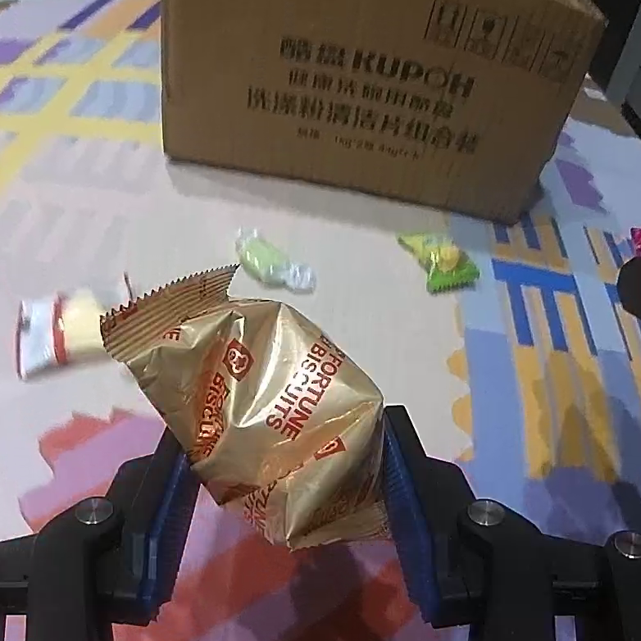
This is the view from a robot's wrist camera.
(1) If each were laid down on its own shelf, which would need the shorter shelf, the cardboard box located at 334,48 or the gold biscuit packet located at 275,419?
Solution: the gold biscuit packet
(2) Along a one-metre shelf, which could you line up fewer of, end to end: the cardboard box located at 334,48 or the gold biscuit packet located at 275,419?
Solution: the cardboard box
